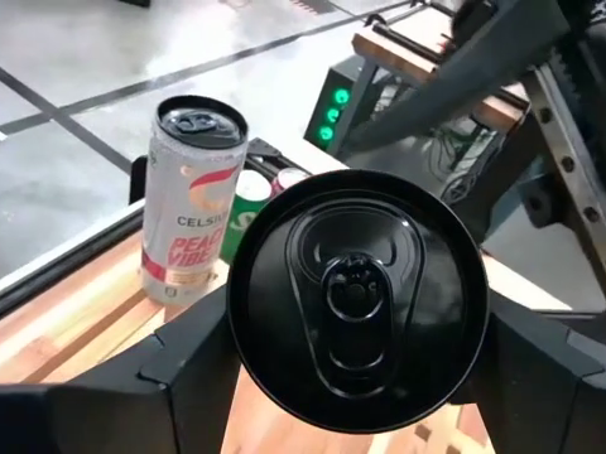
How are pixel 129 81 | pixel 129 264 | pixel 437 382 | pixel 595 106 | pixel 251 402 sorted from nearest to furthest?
1. pixel 437 382
2. pixel 595 106
3. pixel 251 402
4. pixel 129 264
5. pixel 129 81

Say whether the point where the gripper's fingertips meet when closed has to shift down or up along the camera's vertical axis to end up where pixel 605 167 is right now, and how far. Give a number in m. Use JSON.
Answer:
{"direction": "up", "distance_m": 0.042}

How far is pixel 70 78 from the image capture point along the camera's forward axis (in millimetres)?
2234

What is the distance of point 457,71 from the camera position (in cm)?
13.8

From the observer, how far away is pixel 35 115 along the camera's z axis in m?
1.956

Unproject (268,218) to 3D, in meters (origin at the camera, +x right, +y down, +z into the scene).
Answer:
(-0.008, -0.002, 0.094)

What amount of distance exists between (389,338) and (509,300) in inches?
1.13

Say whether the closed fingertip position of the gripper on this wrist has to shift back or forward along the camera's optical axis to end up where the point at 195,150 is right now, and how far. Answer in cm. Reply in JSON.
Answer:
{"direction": "forward", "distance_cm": 12.1}

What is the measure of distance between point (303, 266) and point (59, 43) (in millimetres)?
2956

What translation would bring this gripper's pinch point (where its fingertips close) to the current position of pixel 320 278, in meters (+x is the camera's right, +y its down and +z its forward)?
(-0.009, -0.009, -0.020)

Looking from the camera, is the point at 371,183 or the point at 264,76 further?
the point at 264,76

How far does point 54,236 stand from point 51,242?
0.032m

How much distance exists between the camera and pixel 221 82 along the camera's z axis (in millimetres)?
2686

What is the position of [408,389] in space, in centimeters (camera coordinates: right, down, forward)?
(2.2, 3.4, 8.5)

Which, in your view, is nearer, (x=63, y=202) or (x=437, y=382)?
(x=437, y=382)

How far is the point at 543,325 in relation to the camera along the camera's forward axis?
0.076m

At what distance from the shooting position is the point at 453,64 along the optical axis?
139mm

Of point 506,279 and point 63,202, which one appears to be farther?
point 63,202

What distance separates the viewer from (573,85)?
14.5cm

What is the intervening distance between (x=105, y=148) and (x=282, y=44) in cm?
202.0

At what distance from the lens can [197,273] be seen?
305 mm

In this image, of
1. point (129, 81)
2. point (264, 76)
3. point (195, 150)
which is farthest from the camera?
point (264, 76)

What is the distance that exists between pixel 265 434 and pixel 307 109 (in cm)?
268.8

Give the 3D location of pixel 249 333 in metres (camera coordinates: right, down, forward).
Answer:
(-0.012, 0.024, 0.091)

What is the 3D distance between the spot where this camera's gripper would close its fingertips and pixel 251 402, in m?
0.220

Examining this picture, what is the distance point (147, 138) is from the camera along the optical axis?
6.863ft

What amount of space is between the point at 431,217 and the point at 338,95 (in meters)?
2.052
